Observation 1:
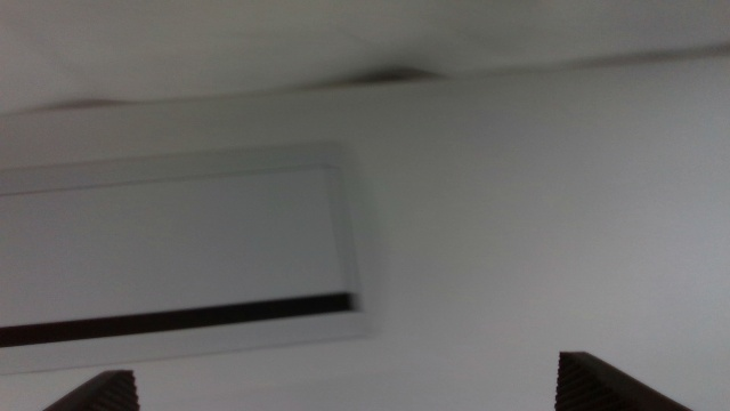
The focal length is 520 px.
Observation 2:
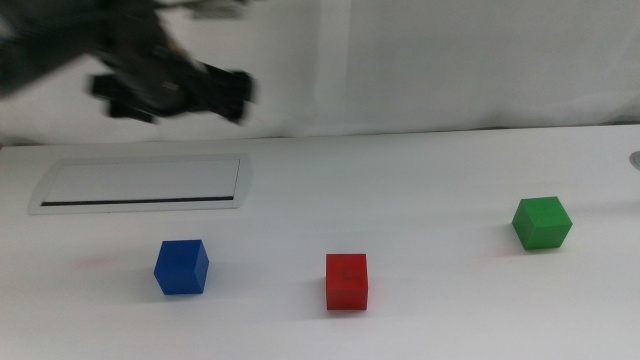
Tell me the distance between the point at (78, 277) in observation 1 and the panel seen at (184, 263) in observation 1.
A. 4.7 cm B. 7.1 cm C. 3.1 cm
B
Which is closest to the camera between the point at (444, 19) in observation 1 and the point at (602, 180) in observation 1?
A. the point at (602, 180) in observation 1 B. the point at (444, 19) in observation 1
B
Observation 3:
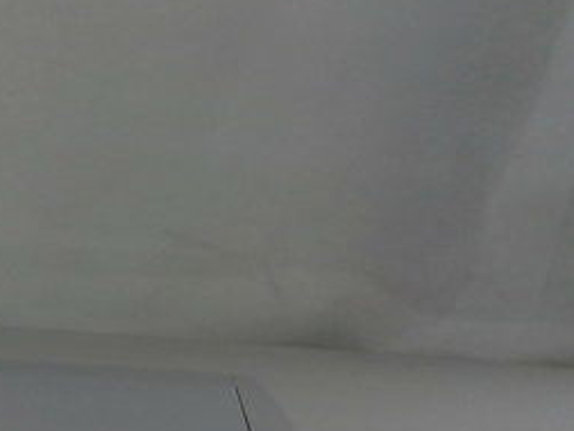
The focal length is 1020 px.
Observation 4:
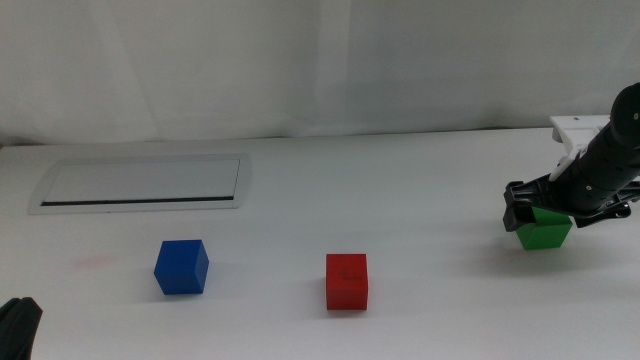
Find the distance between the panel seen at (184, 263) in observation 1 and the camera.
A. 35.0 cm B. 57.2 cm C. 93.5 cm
A
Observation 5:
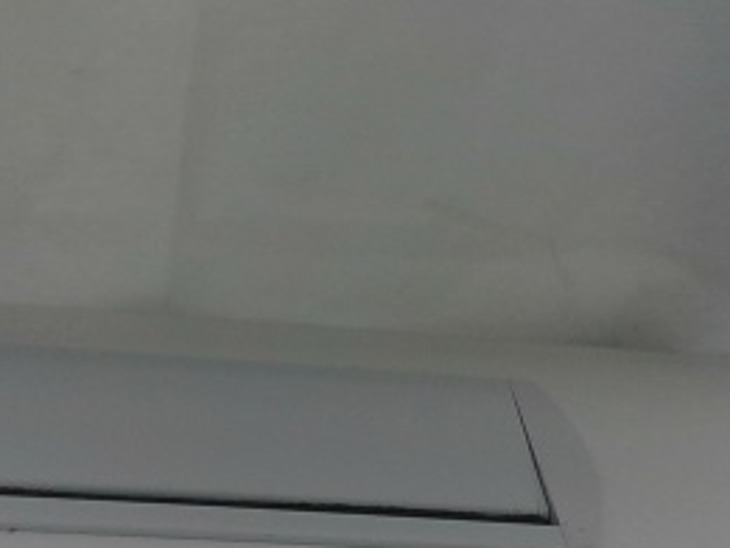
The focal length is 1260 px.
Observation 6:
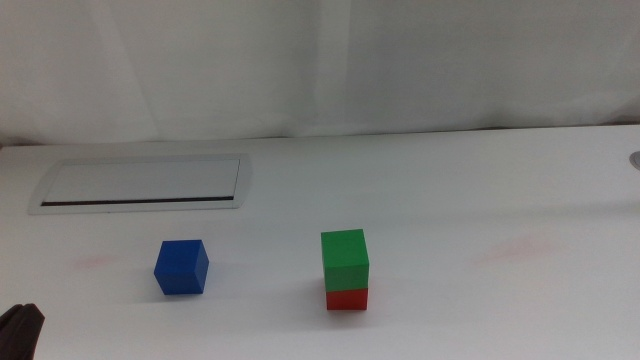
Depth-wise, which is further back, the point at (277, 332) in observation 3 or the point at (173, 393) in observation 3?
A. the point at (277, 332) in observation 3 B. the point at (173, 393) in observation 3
A
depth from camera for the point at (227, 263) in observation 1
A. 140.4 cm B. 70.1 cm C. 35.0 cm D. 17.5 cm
C
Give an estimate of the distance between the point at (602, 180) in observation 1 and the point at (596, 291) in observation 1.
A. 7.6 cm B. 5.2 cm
A
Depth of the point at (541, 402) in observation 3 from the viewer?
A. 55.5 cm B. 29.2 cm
A
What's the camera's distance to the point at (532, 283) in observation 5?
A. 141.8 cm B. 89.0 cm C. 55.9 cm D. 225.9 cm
C
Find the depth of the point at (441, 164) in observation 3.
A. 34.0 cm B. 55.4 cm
B
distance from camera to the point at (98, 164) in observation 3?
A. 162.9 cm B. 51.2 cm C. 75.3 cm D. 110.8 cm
B
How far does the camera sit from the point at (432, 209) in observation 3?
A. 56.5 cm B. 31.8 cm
A
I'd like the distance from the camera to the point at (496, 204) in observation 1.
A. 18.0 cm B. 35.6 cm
B
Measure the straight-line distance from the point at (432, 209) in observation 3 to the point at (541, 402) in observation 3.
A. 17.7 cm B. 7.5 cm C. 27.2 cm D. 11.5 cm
D
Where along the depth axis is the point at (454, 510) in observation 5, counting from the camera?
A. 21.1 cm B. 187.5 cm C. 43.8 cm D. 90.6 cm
C
